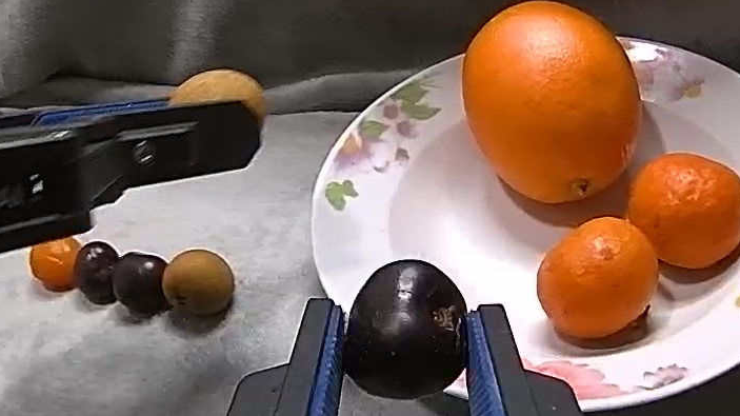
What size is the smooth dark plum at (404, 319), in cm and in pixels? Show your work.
Actual size ≈ 2.7 cm
Edges: (404, 260), (404, 399)
Size in the image = 399 − 260 = 139 px
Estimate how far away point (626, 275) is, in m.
0.172
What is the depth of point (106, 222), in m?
0.287
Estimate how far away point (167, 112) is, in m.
0.151
